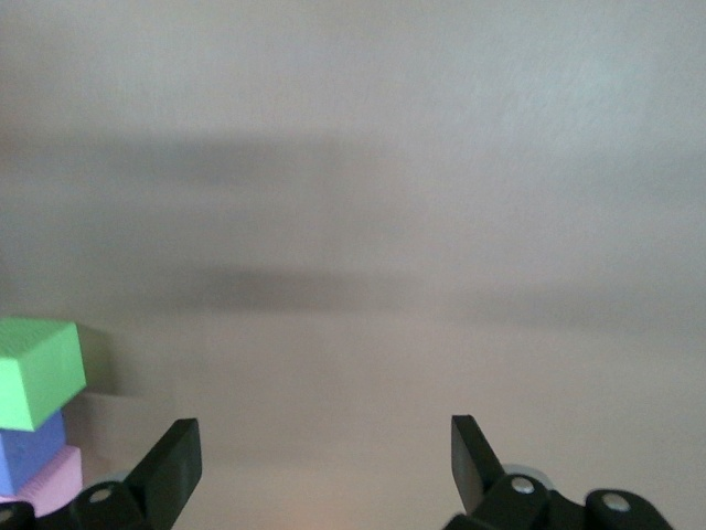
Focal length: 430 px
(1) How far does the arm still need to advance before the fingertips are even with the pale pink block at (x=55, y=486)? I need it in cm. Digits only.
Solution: 19.9
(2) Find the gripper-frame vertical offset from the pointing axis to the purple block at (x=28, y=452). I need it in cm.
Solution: down 11.6
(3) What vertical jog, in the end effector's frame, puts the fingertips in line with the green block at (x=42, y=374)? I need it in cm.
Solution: down 4.1
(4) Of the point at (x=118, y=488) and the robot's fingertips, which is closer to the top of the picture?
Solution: the robot's fingertips
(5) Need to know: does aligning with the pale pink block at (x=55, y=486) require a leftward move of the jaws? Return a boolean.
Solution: true
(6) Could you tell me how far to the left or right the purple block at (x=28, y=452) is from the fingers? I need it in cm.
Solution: left 26.0
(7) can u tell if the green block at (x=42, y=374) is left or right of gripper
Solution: left
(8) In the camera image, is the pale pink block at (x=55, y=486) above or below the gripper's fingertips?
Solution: below
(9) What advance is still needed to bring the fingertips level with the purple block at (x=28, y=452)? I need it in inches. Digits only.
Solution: 7.0
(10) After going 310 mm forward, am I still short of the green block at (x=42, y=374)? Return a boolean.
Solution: false
